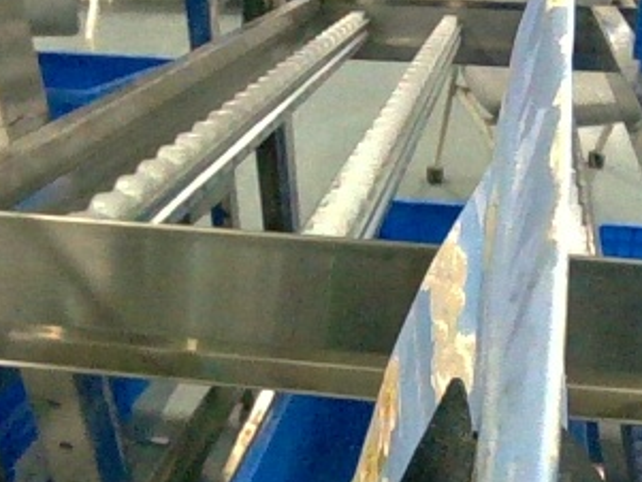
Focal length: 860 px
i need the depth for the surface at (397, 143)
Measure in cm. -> Looks like 76.5cm.
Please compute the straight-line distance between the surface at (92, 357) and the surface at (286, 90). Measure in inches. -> Straight line: 18.4in.
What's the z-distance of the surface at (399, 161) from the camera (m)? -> 0.751m from the camera.
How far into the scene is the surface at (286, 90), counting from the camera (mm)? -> Maybe 944mm.
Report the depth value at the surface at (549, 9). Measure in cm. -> The surface at (549, 9) sits about 11.2cm away.
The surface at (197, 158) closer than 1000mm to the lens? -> Yes.
